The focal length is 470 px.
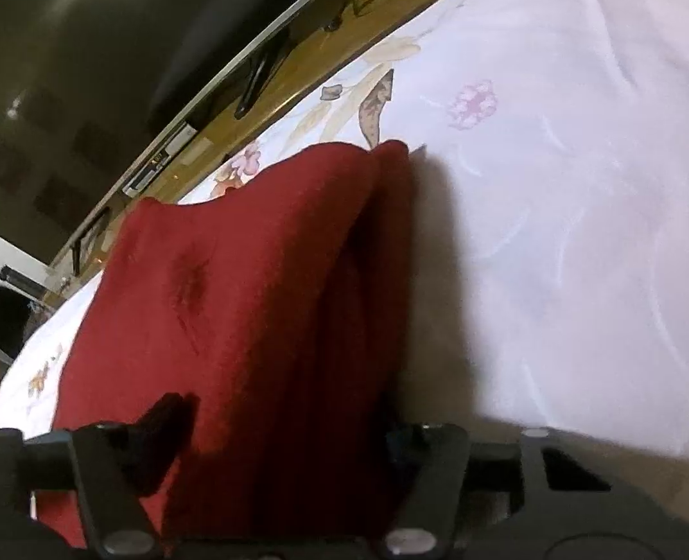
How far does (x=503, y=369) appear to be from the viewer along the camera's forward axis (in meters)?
0.13

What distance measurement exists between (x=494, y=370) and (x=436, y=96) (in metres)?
0.14

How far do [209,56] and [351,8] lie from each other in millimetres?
264

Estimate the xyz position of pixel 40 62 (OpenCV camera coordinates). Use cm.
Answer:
(-57.4, -43.7, 73.8)

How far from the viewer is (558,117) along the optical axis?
15.6 centimetres

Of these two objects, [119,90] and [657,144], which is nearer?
[657,144]

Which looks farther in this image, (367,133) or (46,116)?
(46,116)

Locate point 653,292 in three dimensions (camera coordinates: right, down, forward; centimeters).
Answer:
(8.0, 0.3, 10.6)

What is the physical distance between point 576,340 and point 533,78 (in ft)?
0.38

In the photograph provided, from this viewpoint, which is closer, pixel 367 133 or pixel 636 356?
pixel 636 356

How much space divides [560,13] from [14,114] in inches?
42.37

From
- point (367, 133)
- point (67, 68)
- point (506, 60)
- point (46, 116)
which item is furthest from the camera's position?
point (46, 116)

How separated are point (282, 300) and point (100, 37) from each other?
84.1 cm

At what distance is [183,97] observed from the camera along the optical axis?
828 mm

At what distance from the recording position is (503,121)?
0.583 ft

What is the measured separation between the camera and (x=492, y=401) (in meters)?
0.12

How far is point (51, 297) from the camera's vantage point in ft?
4.82

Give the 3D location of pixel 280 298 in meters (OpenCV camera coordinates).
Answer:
(-0.017, 0.005, 0.125)

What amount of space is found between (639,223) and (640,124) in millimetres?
38

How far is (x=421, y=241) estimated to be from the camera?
0.18 m

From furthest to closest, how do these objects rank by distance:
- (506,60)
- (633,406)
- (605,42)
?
(506,60)
(605,42)
(633,406)

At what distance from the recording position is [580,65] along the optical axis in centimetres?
15.9

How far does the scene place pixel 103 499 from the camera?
0.201 ft
